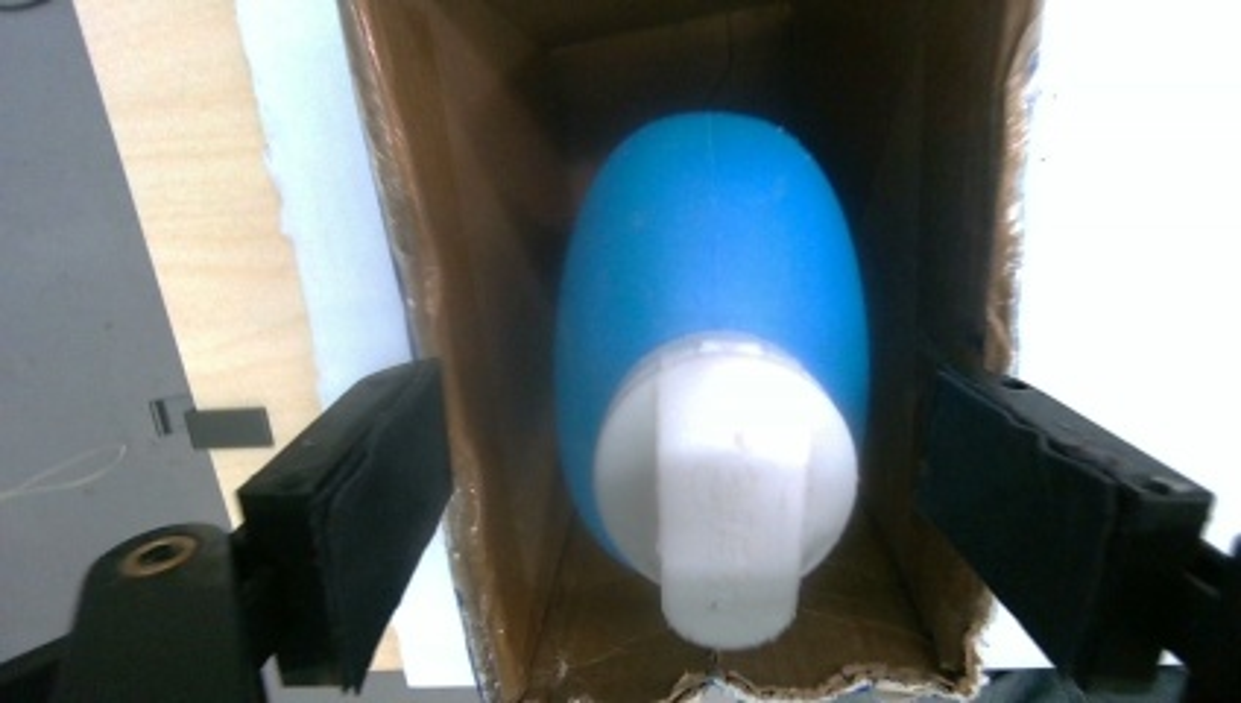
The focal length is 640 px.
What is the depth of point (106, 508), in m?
1.138
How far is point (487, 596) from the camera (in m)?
0.124
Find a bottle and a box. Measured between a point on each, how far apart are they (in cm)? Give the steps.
Bottle: at (712, 364), depth ≈ 7.7 cm
Box: at (510, 83), depth ≈ 17.5 cm
Difference in the image plane ≈ 8.6 cm
Depth difference = 17.5 - 7.7 = 9.8 cm
Straight-line distance = √(difference in the image plane² + depth difference²) = √(8.6² + 9.8²) = 13.0 cm
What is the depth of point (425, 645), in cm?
32.6
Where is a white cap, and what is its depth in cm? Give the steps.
Location: (727, 455)
Edge pixels: (607, 422), (828, 549)
Apparent span = √((828 - 607)² + (549 - 422)²) = 255 px
Physical span ≈ 3.0 cm
Depth = focal length · physical span / apparent span = 640 · 3.0 / 255 = 7.5 cm
